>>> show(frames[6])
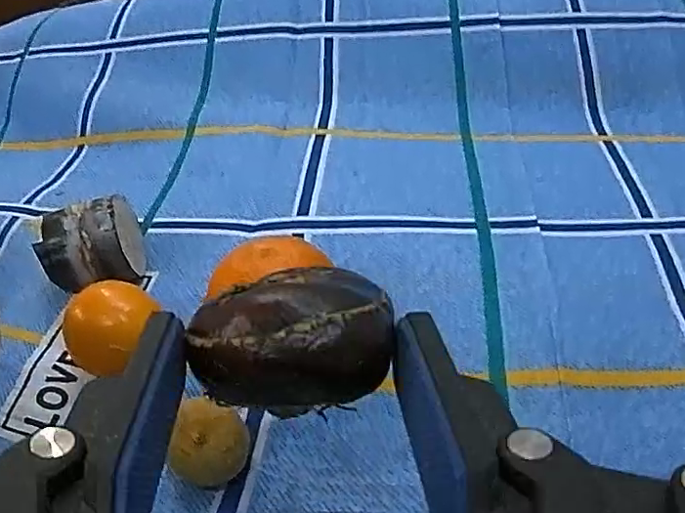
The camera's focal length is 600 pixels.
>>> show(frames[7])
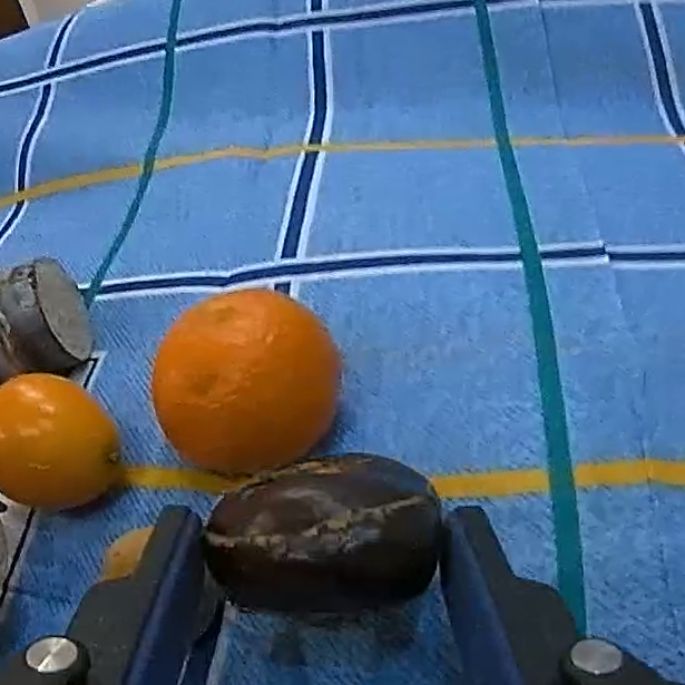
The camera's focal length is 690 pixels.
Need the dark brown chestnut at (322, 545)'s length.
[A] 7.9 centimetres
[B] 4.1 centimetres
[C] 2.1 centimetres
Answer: B
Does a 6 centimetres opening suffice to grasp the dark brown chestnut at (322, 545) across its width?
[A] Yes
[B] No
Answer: A
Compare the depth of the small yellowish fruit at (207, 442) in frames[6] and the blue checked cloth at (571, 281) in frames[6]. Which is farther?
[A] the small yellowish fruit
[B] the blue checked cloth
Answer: B
